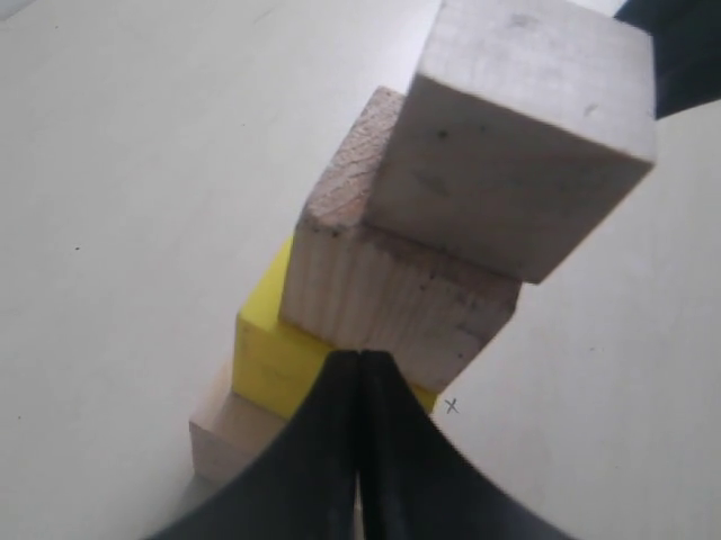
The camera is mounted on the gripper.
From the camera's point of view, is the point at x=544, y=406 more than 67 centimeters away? No
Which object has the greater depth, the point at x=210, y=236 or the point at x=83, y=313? The point at x=210, y=236
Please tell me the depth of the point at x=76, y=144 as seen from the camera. 34.6 centimeters
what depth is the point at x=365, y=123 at 13.3 centimeters
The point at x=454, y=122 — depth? 9.0 centimeters
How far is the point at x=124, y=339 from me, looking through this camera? 28.3 centimeters
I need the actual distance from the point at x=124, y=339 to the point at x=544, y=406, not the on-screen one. 23.1 centimeters
